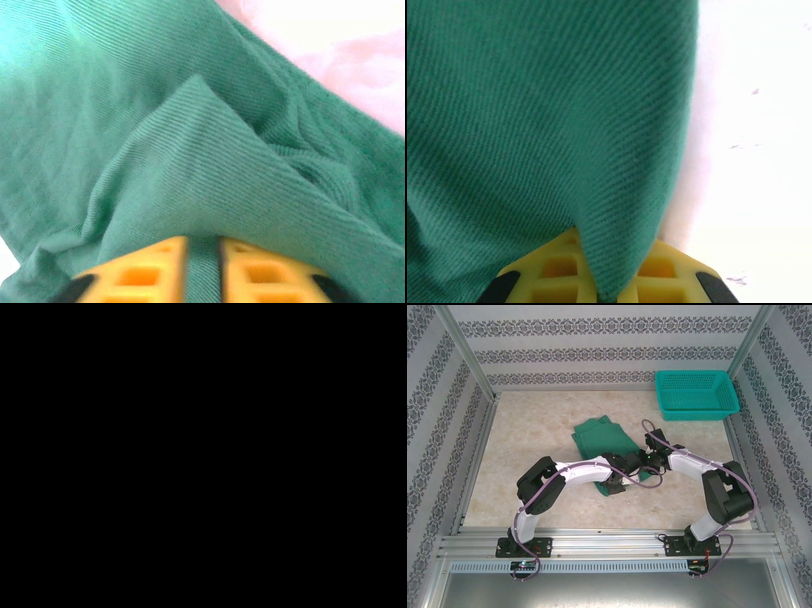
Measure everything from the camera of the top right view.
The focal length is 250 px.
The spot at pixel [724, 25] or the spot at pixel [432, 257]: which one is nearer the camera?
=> the spot at pixel [724, 25]
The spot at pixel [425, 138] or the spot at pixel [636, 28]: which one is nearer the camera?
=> the spot at pixel [636, 28]
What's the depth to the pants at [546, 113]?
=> 0.080 m
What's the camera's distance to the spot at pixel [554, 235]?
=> 0.096 m
